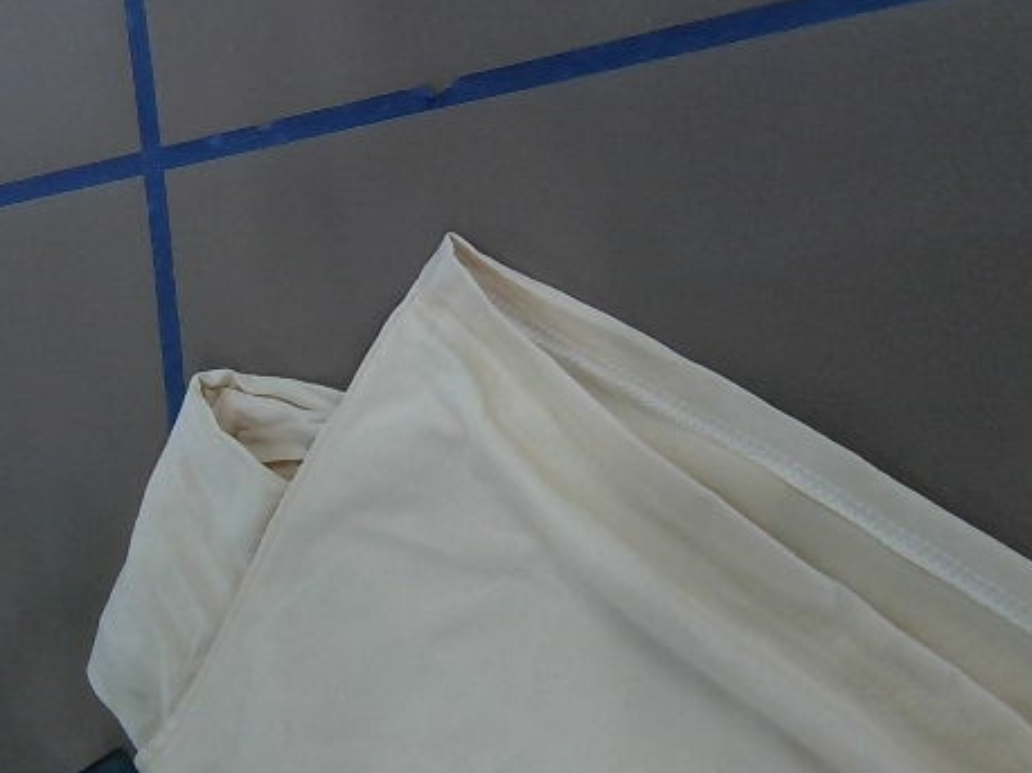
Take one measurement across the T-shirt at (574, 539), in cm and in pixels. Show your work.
Real size ≈ 31.5 cm
Opposite edges: (131, 539), (992, 539)
Size in pixels = 992 - 131 = 861 px
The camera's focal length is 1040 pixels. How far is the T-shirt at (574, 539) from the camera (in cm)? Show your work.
Depth = focal length · real size / size in pixels = 1040 · 31.5 / 861 = 38.0 cm
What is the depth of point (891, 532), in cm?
32.4
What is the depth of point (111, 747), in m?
0.436
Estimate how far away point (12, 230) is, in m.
0.463
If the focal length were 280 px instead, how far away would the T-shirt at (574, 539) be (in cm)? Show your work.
Depth = focal length · real size / size in pixels = 280 · 31.5 / 861 = 10.2 cm
